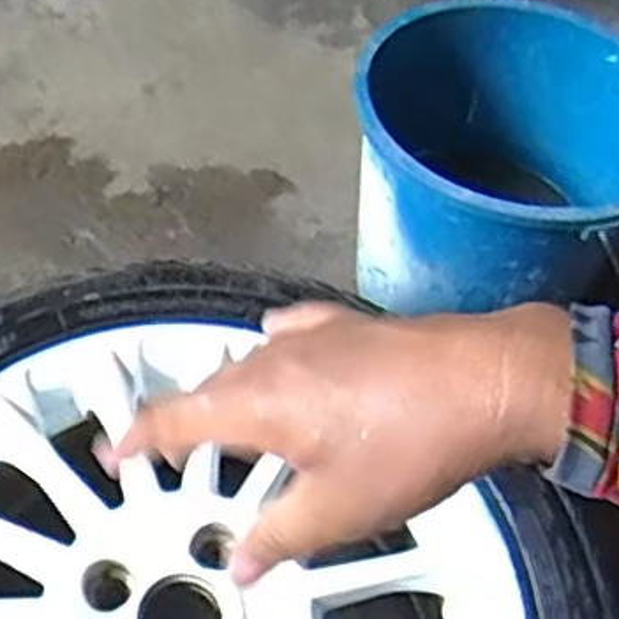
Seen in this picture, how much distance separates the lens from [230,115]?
1185mm

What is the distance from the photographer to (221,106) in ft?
3.93

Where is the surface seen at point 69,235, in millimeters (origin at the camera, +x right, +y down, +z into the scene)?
(-254, -79, 1038)

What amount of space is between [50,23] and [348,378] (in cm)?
106.8

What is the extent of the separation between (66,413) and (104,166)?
45.8 cm

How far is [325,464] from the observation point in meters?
0.33

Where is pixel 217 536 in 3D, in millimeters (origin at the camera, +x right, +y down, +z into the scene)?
(-63, 153, 672)

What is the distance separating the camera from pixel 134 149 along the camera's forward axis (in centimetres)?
114.2

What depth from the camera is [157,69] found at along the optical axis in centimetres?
122.1

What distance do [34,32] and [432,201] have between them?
68.2cm

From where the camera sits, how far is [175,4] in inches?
51.26

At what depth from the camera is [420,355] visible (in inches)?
12.84

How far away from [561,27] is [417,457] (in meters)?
0.71

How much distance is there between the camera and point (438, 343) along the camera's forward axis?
327 mm

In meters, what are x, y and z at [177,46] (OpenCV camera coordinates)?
(-0.170, -0.338, 1.255)

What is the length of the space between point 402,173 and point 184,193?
1.182 ft

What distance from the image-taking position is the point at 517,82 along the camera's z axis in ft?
3.12
